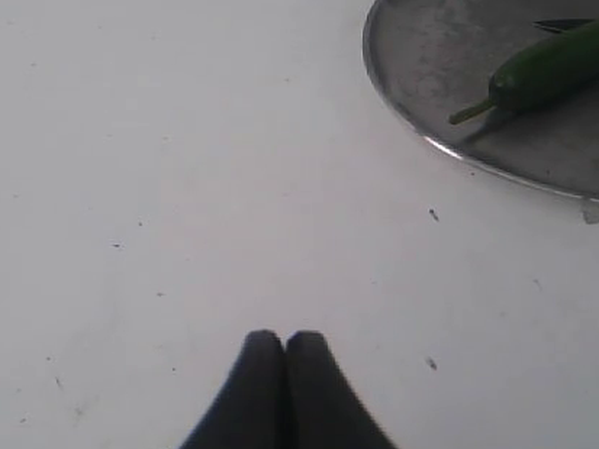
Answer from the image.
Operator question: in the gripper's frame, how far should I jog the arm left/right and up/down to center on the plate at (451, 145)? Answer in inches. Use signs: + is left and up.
-3.2, -1.0
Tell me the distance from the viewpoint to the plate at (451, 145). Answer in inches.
13.1
